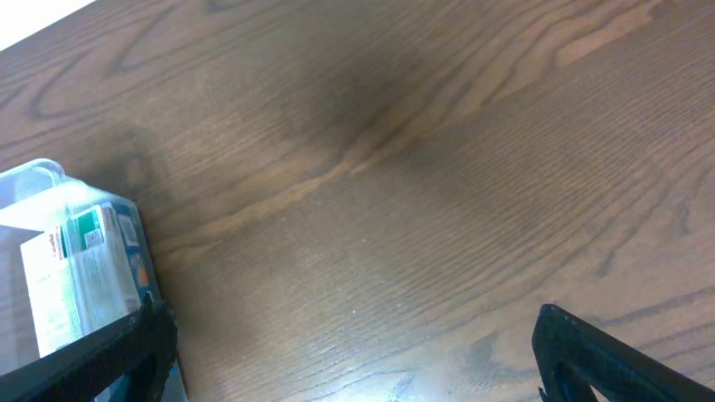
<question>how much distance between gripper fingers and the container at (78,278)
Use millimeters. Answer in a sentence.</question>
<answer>I estimate 313 mm.</answer>
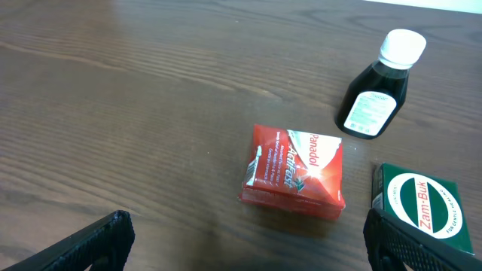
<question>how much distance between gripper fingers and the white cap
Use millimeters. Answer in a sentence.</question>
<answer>I estimate 197 mm.</answer>
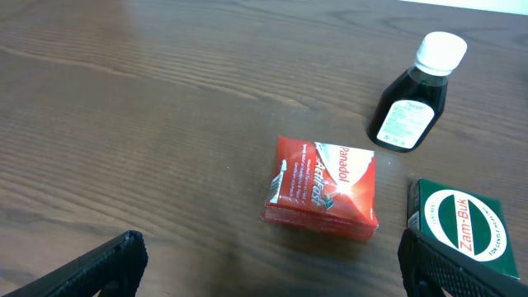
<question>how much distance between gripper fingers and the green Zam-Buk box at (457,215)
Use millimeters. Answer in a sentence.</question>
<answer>I estimate 180 mm.</answer>
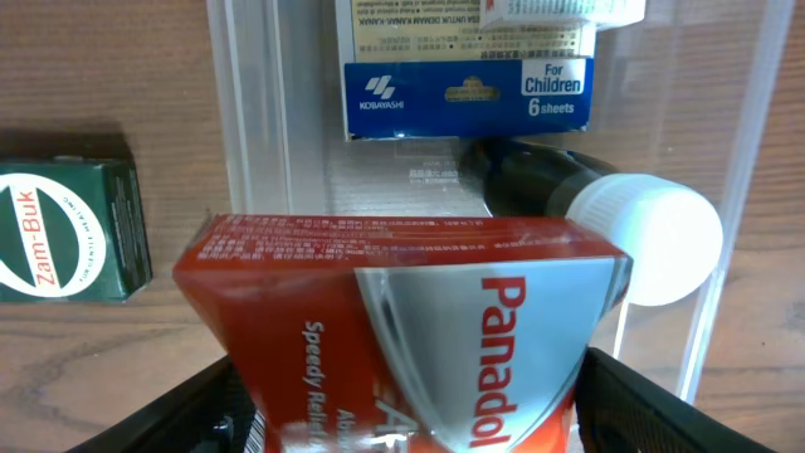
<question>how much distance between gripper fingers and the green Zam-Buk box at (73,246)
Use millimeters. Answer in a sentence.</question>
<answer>I estimate 164 mm.</answer>
